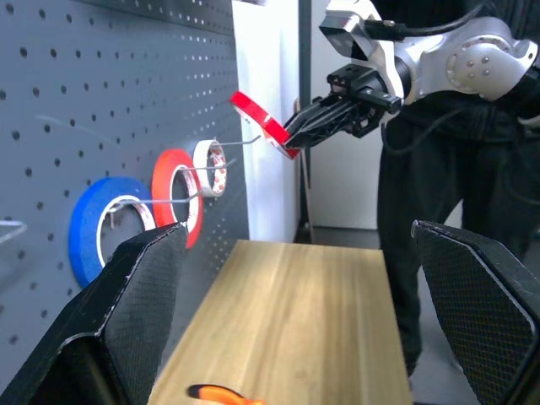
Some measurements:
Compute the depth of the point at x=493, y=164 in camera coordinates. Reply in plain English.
The estimated depth of the point at x=493, y=164 from the camera is 29.4 in.
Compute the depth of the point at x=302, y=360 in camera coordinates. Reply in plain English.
The estimated depth of the point at x=302, y=360 from the camera is 16.0 in.
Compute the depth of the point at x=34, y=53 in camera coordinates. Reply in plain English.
The estimated depth of the point at x=34, y=53 from the camera is 8.9 in.
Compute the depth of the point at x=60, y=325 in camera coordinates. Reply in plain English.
The estimated depth of the point at x=60, y=325 from the camera is 2.3 in.
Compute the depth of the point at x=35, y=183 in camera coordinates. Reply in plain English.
The estimated depth of the point at x=35, y=183 from the camera is 9.1 in.
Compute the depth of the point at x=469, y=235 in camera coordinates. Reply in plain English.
The estimated depth of the point at x=469, y=235 from the camera is 3.2 in.
